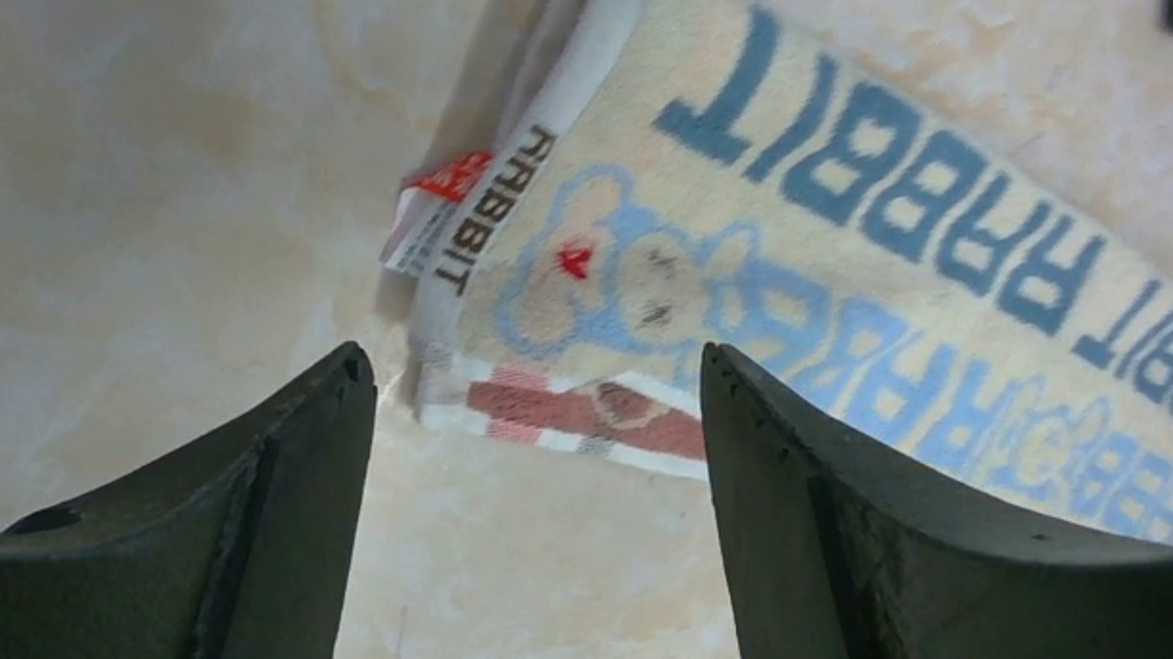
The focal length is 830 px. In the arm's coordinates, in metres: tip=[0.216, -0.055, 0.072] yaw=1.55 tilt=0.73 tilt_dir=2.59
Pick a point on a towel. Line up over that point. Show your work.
Towel: at (727, 198)
Going straight down, the gripper lands at: (441, 287)
Error right in the picture ≈ 0.085 m
Error up in the picture ≈ 0.015 m
Picture right, in the arm's axes = (cos(yaw), sin(yaw)) = (cos(1.55), sin(1.55)) = (0.021, 1.000)
Picture up, in the arm's axes = (-sin(yaw), cos(yaw)) = (-1.000, 0.021)
Move = error right × picture right + error up × picture up = 0.085 × (0.021, 1.000) + 0.015 × (-1.000, 0.021) = (-0.013, 0.085) m
New position = tip + move = (0.216, -0.055) + (-0.013, 0.085) = (0.203, 0.030) m
Distance to move = √((-0.013)² + 0.085²) = 0.086 m
Lined up before moving (within 0.02 m)? 0.086 ≥ 0.02, so no
